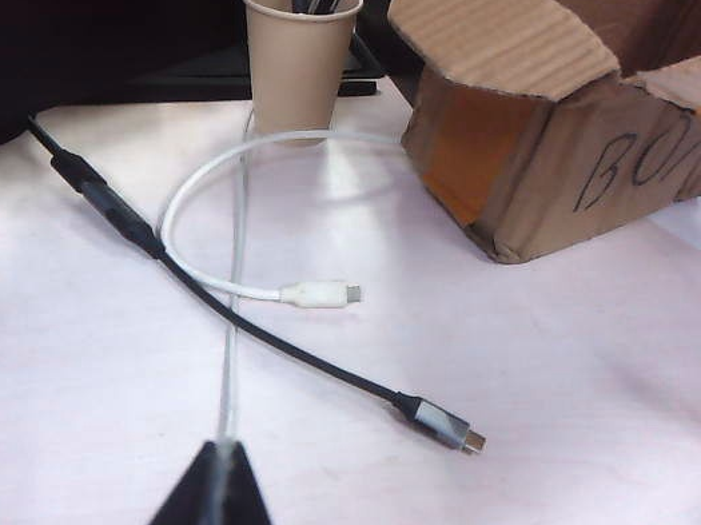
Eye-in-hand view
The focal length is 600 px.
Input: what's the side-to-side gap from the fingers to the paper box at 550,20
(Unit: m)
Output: Around 0.112 metres to the right.
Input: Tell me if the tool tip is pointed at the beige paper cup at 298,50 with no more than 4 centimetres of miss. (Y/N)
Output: Y
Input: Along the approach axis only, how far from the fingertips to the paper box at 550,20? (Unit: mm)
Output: 185 millimetres more.
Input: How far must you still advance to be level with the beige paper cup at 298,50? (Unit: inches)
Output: Still 11.8 inches.
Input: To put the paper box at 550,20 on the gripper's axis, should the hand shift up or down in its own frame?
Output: Move the gripper up.
